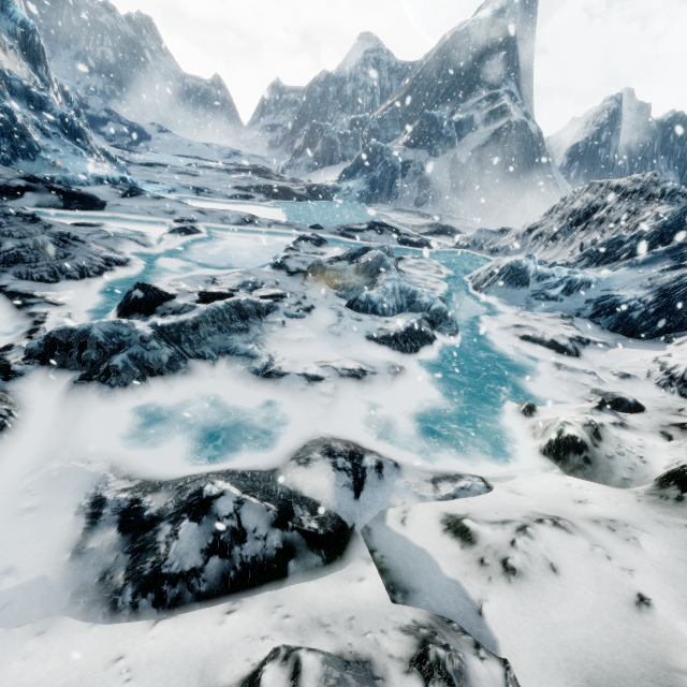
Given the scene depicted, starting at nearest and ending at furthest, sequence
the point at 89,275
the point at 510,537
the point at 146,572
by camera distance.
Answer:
the point at 146,572 → the point at 510,537 → the point at 89,275

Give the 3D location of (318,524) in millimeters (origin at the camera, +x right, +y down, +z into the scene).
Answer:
(-239, 1714, 3256)

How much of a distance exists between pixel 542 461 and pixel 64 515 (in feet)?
18.9

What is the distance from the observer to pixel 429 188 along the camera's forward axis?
37.4m

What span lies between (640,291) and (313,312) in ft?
34.1

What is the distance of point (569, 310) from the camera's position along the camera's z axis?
1105cm

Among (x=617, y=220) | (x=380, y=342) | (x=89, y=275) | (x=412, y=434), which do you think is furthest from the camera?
(x=617, y=220)

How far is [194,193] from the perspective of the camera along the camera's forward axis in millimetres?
21688

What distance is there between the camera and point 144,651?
2.36 metres

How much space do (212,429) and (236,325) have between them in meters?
2.30

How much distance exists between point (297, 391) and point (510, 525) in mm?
3325

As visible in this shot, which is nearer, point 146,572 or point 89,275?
point 146,572

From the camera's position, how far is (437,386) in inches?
259

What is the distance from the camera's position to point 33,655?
2.33 meters

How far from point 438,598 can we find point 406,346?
15.8 feet

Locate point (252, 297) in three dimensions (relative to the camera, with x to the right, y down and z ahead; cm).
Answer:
(-203, -102, 767)

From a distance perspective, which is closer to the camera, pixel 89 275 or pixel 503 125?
pixel 89 275

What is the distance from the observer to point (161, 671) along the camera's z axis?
2244 millimetres

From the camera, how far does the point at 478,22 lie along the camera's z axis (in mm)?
51469

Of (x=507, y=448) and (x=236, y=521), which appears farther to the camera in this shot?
(x=507, y=448)

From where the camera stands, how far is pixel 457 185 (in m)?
37.9

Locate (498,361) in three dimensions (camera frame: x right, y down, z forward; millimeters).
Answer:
(3676, 420, 8141)

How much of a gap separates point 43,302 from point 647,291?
1565 cm
